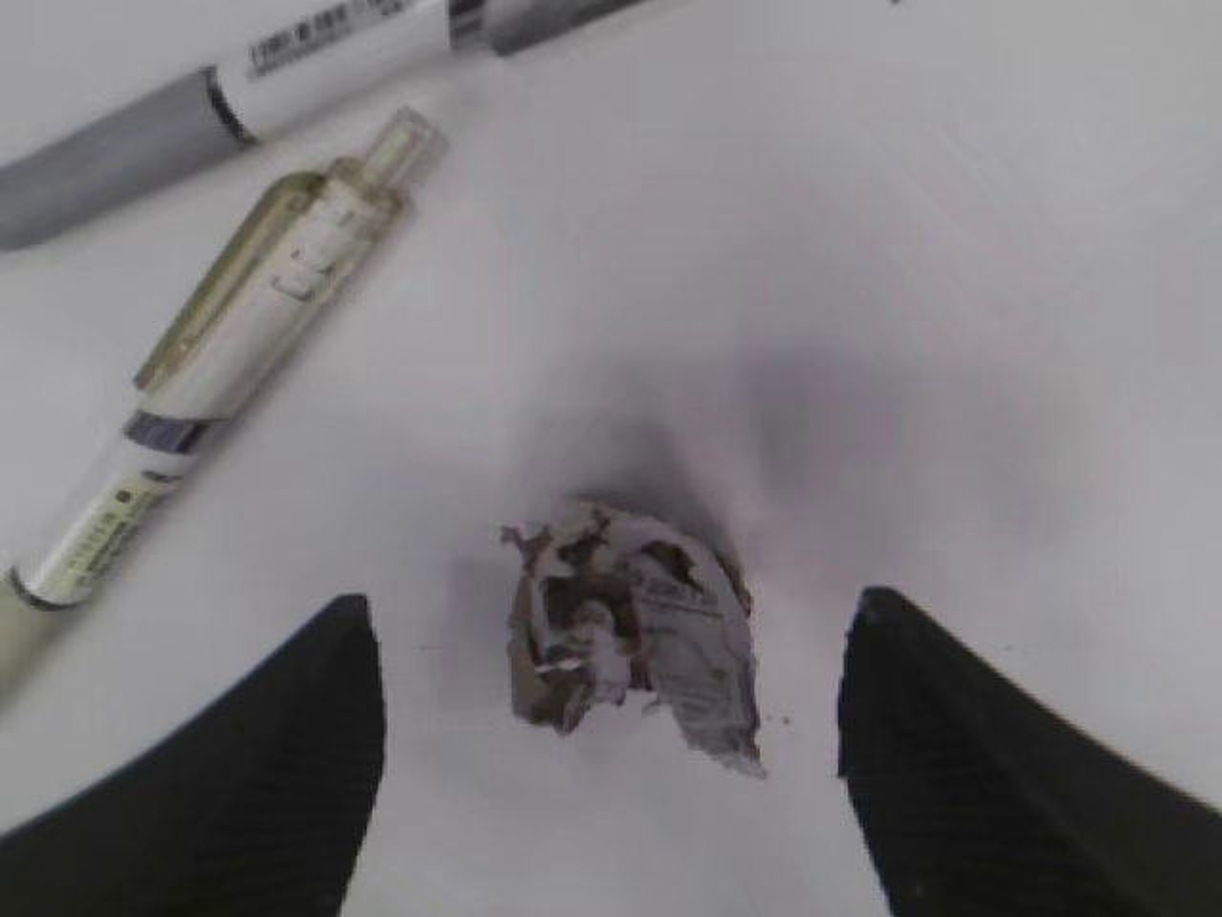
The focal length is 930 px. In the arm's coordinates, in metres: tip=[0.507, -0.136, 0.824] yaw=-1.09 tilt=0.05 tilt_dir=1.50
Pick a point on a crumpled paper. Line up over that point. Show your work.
Crumpled paper: pixel (631, 640)
Going straight down, the gripper lands at: (607, 578)
Offset right in the picture ≈ 0.003 m
Offset up in the picture ≈ -0.013 m
Picture right, in the arm's axes = (cos(yaw), sin(yaw)) = (cos(-1.09), sin(-1.09)) = (0.462, -0.887)
Picture up, in the arm's axes = (-sin(yaw), cos(yaw)) = (0.887, 0.462)
Move = offset right × picture right + offset up × picture up = 0.003 × (0.462, -0.887) + (-0.013) × (0.887, 0.462) = (-0.010, -0.009) m
Target = tip + move = (0.507, -0.136) + (-0.010, -0.009) = (0.497, -0.145) m
Distance to move = √((-0.010)² + (-0.009)²) = 0.013 m
Lined up to begin with (within 0.02 m)? 0.013 < 0.02, so yes
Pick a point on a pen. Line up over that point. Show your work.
Pen: pixel (231, 344)
Going straight down, the gripper lands at: (607, 578)
Offset right in the picture ≈ -0.055 m
Offset up in the picture ≈ 0.027 m
Picture right, in the arm's axes = (cos(yaw), sin(yaw)) = (cos(-1.09), sin(-1.09)) = (0.462, -0.887)
Picture up, in the arm's axes = (-sin(yaw), cos(yaw)) = (0.887, 0.462)
Move = offset right × picture right + offset up × picture up = -0.055 × (0.462, -0.887) + 0.027 × (0.887, 0.462) = (-0.001, 0.061) m
Target = tip + move = (0.507, -0.136) + (-0.001, 0.061) = (0.506, -0.075) m
Distance to move = √((-0.001)² + 0.061²) = 0.061 m
Lined up to begin with (within 0.02 m)? 0.061 ≥ 0.02, so no
